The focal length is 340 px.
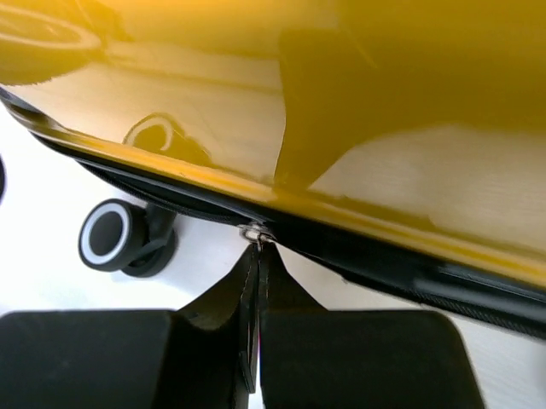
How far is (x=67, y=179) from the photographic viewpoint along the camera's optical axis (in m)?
0.330

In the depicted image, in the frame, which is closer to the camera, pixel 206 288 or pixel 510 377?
pixel 510 377

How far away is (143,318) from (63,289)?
320mm

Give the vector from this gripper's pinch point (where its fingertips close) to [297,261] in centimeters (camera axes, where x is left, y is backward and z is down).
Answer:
(-2.2, -10.1, 2.1)

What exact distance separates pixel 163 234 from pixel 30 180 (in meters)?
0.188

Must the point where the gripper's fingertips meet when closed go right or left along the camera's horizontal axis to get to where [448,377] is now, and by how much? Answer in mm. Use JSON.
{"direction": "right", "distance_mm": 21}

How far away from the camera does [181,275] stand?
270 mm

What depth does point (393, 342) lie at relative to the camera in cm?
3.2

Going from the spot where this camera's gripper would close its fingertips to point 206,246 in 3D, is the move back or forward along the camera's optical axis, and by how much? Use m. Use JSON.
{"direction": "forward", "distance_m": 0.123}

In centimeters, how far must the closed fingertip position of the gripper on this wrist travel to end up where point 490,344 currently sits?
16.2

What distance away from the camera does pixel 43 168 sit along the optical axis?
13.52 inches

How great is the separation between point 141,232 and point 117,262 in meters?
0.028

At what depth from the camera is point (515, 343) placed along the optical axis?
201 millimetres

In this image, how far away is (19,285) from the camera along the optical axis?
30.8cm

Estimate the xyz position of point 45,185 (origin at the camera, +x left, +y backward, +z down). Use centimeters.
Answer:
(23.1, -33.6, -2.2)

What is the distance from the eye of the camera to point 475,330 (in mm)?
208

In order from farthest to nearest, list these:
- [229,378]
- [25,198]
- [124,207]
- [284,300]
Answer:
[25,198] → [124,207] → [284,300] → [229,378]

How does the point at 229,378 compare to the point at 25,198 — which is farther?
the point at 25,198

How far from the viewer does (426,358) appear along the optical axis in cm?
3.1

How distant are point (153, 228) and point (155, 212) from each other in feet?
0.042

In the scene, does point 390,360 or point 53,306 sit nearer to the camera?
point 390,360

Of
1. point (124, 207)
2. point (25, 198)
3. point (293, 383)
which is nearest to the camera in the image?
point (293, 383)

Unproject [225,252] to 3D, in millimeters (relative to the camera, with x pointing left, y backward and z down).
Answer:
(39, -266, 36)

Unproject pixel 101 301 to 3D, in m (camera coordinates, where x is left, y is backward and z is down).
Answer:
(0.145, -0.282, 0.079)

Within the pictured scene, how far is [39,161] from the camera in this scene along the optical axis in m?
0.347

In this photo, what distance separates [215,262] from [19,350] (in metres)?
0.237

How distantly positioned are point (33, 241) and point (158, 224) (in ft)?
0.496
